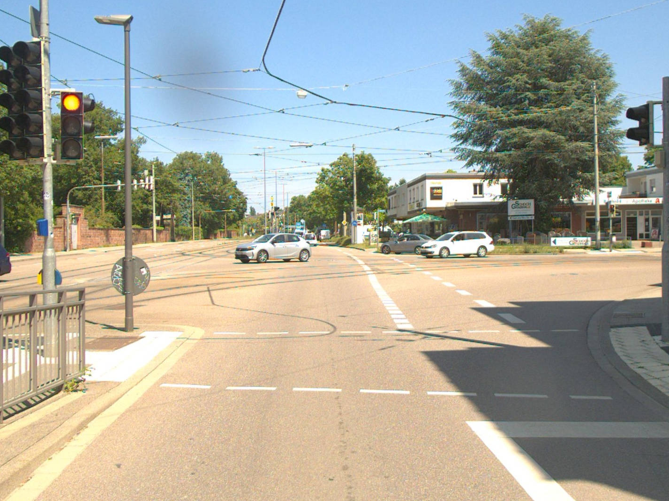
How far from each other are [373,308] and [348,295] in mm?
3481

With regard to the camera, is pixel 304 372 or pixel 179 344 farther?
pixel 179 344

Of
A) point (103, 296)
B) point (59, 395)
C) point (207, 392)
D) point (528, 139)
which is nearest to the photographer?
point (59, 395)

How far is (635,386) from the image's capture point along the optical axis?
309 inches

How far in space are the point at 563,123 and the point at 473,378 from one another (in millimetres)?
55264

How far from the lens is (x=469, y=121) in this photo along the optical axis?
6519 centimetres

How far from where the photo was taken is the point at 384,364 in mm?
9145

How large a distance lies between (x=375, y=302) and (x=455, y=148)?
161ft

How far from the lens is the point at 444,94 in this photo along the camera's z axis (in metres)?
65.9

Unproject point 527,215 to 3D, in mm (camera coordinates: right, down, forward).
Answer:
(16054, -2774, 63001)

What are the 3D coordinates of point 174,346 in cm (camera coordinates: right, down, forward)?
(-216, 124, 1027)

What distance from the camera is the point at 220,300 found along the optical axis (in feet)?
56.5

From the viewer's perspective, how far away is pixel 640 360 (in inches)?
358

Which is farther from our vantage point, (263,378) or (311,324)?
(311,324)

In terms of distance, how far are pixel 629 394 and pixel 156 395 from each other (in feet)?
15.1

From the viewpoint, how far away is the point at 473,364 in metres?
9.02

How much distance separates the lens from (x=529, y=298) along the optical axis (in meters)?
17.1

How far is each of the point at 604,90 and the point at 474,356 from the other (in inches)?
2210

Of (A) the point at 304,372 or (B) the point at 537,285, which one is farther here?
(B) the point at 537,285

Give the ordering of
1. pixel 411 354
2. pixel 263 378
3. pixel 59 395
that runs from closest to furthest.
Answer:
pixel 59 395, pixel 263 378, pixel 411 354

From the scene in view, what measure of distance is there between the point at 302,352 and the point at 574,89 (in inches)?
2133

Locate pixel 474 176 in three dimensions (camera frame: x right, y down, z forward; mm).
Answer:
(14235, -7197, 76910)

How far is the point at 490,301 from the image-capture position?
54.4 ft
